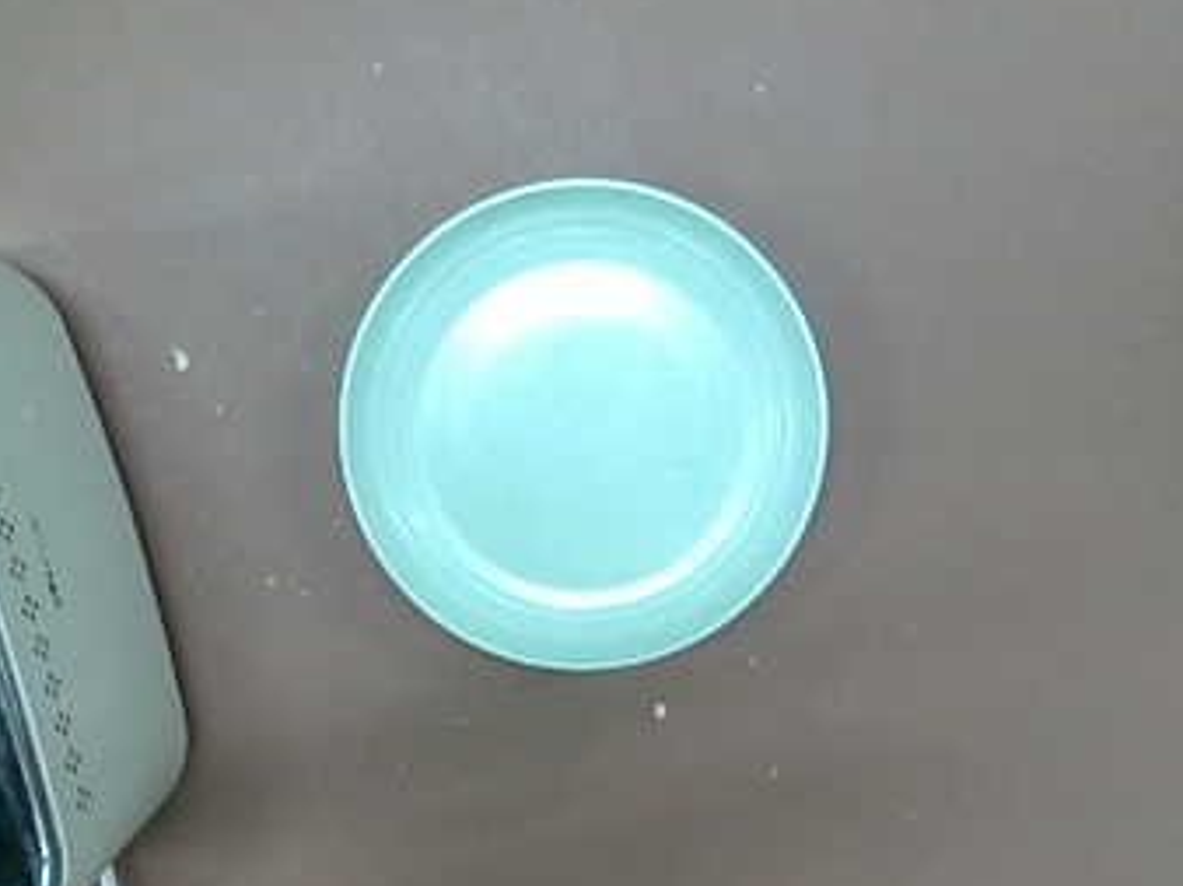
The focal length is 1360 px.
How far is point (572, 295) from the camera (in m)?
0.56
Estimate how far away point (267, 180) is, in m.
0.56
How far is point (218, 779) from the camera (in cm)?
59.9
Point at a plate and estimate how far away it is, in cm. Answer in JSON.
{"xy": [582, 404], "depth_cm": 56.4}
